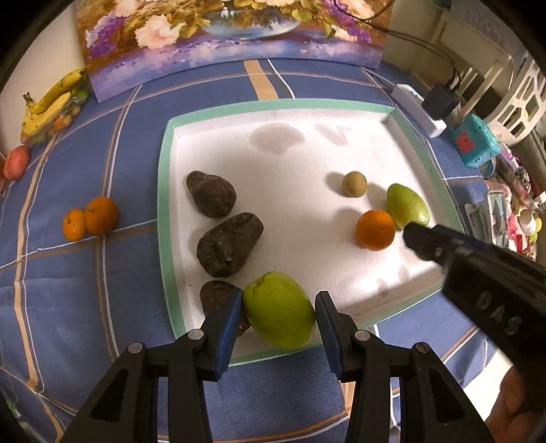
1. How wide does the green fruit at (x=279, y=311) measure? Give it in millimeters. No need to be exact. Format: JSON
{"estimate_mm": 34}
